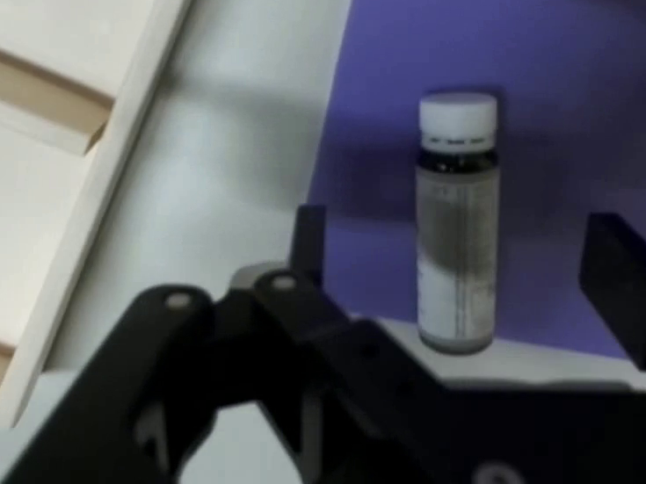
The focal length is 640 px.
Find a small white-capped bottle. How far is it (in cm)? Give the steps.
Position in the image: (458, 239)
Opposite edges: (457, 92), (457, 353)
Size in the image = 353 - 92 = 261 px
Physical size ≈ 8.4 cm
Depth = focal length * physical size / size in the image = 640 * 8.4 / 261 = 20.6 cm
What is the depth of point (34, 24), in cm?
18.0
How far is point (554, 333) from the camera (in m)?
0.23
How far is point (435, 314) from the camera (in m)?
0.21
